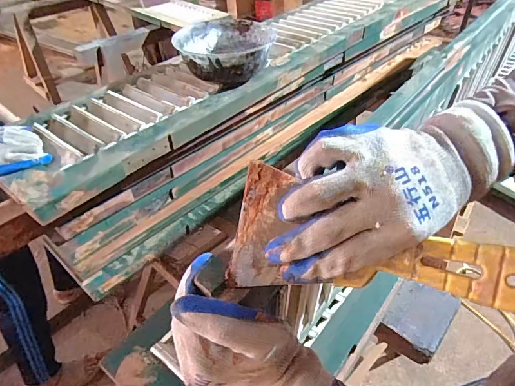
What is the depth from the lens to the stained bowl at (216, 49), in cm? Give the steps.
Edge pixels: (171, 40), (274, 40)
Real size across the line of sight: about 22.3 cm
Apparent size = 274 - 171 = 103 px
Focal length: about 370 px
Depth = focal length * real size / apparent size = 370 * 22.3 / 103 = 80.1 cm
